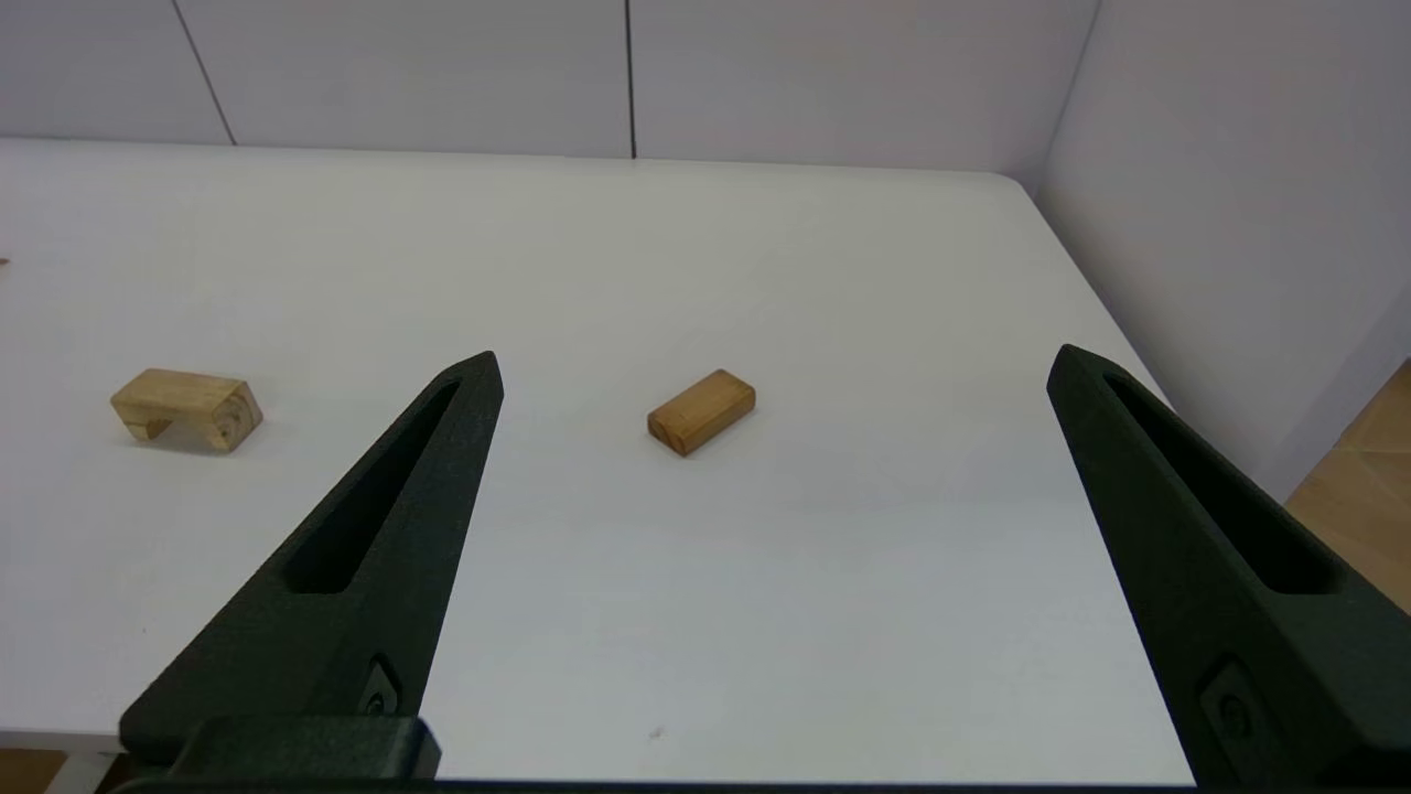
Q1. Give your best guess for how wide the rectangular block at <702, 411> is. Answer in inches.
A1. approx. 1.2 in

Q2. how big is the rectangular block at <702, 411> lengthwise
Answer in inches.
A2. approx. 2.4 in

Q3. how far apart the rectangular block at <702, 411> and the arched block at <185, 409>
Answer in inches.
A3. approx. 10.3 in

